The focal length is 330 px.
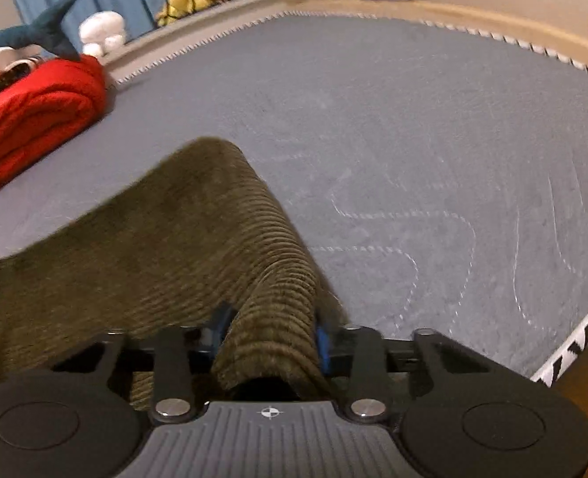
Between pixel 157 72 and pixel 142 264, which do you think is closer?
pixel 142 264

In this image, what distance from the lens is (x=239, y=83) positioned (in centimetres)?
60.4

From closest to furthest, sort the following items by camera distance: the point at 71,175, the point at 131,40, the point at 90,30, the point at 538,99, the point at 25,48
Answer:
1. the point at 538,99
2. the point at 71,175
3. the point at 25,48
4. the point at 90,30
5. the point at 131,40

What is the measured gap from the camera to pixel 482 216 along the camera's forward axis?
8.65 inches

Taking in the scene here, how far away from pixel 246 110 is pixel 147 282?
36.6 centimetres

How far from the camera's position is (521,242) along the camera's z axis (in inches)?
7.65

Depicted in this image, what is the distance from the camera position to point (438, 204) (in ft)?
0.788

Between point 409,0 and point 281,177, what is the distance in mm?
1246

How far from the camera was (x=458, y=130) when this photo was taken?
0.304 metres

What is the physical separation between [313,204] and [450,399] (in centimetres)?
23.0

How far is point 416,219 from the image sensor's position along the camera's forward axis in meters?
0.236

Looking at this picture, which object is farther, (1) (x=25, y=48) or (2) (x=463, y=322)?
(1) (x=25, y=48)

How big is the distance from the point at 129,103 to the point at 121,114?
0.092 m

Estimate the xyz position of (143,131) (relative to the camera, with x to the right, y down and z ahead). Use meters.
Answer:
(-0.288, -0.207, 0.571)

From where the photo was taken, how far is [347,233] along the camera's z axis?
0.805 feet

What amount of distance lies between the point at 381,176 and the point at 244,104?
0.316 metres

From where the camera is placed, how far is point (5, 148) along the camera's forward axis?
68.5 centimetres

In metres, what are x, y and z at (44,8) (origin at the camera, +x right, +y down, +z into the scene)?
(-1.482, -1.413, 1.205)

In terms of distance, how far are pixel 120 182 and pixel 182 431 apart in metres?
0.464

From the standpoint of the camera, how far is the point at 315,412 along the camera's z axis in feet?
0.190

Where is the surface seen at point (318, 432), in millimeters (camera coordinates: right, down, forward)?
(5, 35, 52)

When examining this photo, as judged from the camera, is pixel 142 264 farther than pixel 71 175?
No

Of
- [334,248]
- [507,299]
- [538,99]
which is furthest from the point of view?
[538,99]
